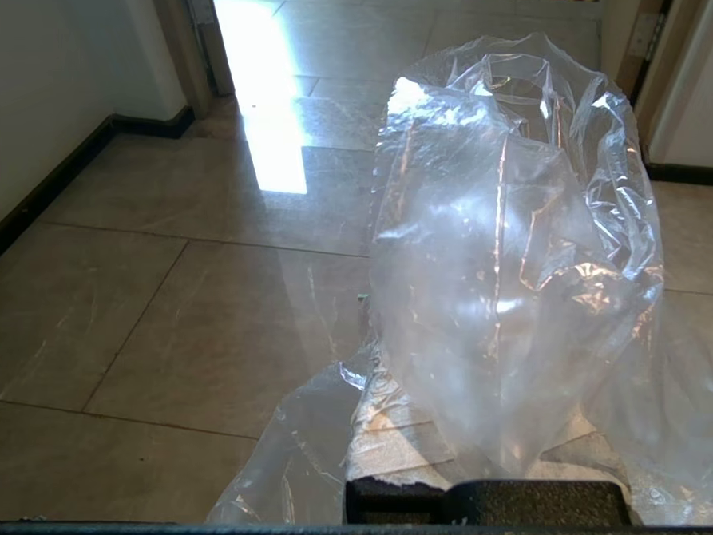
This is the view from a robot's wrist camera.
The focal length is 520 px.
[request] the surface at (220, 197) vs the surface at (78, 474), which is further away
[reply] surface at (220, 197)
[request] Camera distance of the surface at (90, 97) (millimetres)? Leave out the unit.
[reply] 1350
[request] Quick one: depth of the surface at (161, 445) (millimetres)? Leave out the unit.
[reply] 829
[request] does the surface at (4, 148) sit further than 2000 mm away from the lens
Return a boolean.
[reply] False
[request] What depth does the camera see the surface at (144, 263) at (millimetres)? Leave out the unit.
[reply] 1105
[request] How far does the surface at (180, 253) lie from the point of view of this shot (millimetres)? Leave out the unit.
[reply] 1117
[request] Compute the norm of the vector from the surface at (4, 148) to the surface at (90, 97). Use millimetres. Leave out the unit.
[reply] 283
